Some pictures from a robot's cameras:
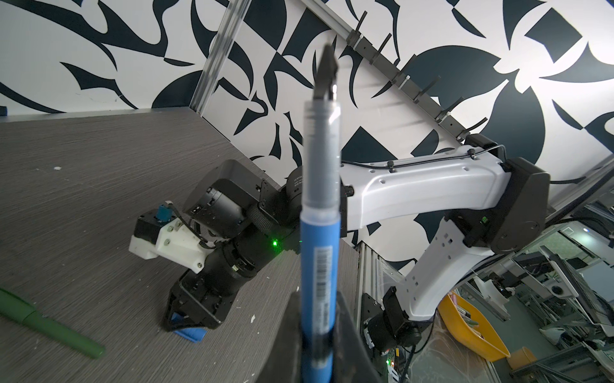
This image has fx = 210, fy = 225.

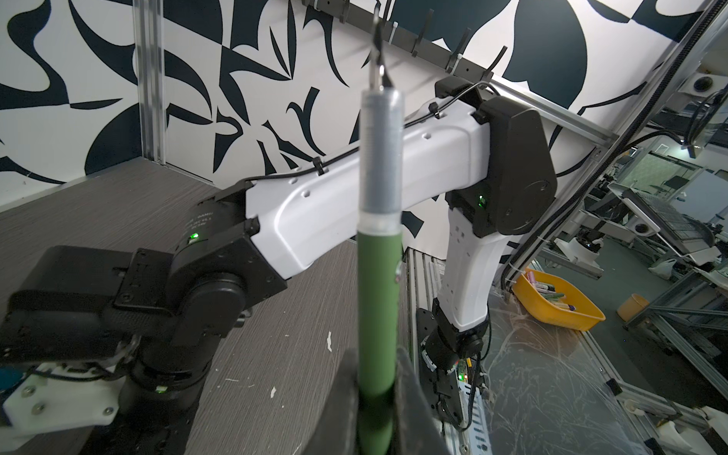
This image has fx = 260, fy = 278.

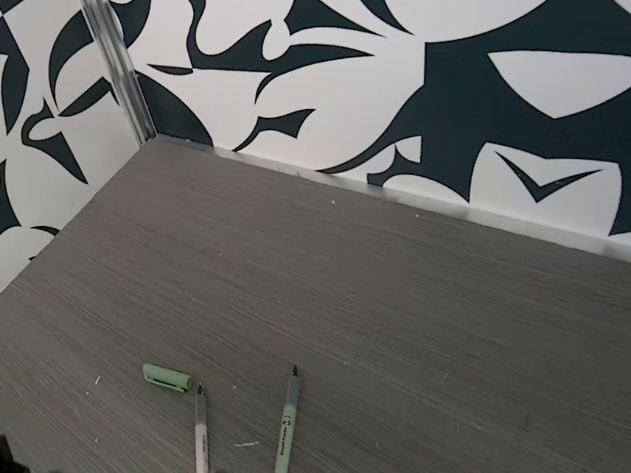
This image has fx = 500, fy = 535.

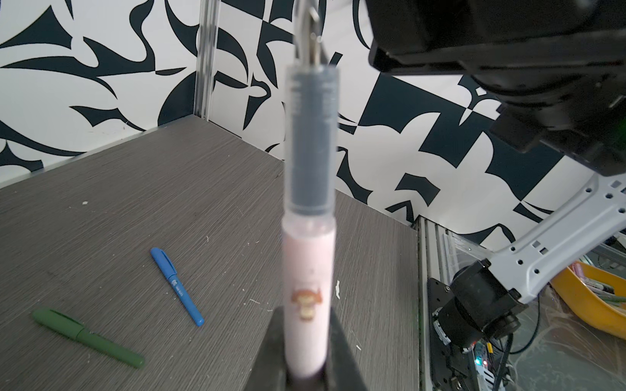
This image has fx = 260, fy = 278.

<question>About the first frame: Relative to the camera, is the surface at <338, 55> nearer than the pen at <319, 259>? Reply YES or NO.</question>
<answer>NO</answer>
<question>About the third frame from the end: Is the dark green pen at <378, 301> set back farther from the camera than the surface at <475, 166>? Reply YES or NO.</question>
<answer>NO</answer>
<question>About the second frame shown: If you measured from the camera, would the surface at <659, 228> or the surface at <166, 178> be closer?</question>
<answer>The surface at <659, 228></answer>
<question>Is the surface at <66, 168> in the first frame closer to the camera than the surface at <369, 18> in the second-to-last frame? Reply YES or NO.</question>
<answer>YES</answer>
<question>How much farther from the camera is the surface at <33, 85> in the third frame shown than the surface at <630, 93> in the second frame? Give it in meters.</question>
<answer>0.164 meters</answer>
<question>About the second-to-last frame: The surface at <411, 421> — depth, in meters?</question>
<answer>Approximately 0.495 meters</answer>
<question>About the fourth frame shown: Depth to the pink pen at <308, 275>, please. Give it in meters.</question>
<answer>Approximately 0.055 meters</answer>
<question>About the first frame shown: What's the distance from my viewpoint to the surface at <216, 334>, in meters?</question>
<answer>Approximately 0.317 meters</answer>
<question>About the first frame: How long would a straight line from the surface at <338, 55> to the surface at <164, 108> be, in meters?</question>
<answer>Approximately 0.532 meters</answer>
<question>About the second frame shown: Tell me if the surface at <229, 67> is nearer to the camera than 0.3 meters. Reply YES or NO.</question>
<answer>NO</answer>
